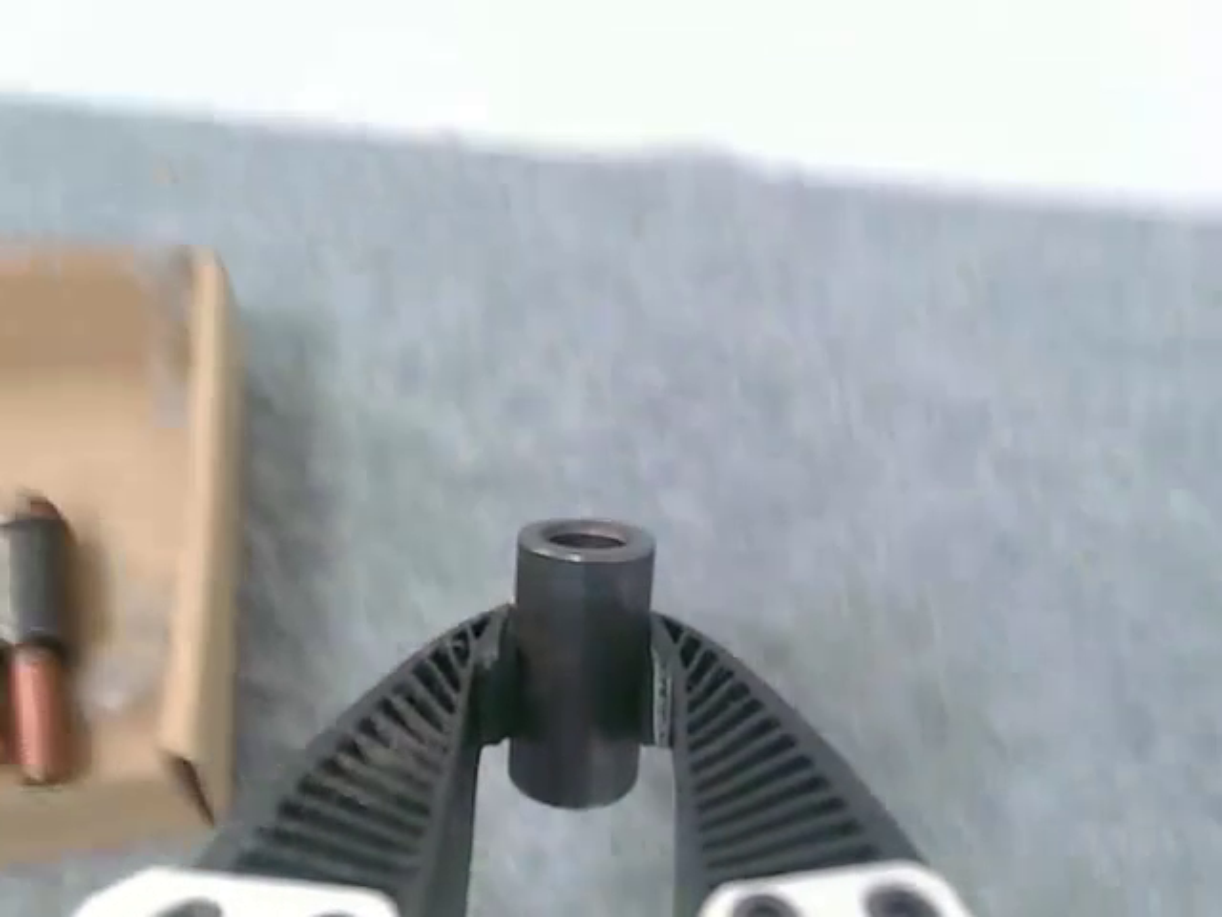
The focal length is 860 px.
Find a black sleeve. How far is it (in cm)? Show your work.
Pixel: (583, 633)
Endpoints: (578, 809), (581, 520)
Span in the image = √((581 - 578)² + (809 - 520)²) = 289 px
Actual span ≈ 4.1 cm
Depth = focal length · actual span / span in the image = 860 · 4.1 / 289 = 12.2 cm
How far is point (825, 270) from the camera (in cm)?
40.6
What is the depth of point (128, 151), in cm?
37.3
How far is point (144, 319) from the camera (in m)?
0.285
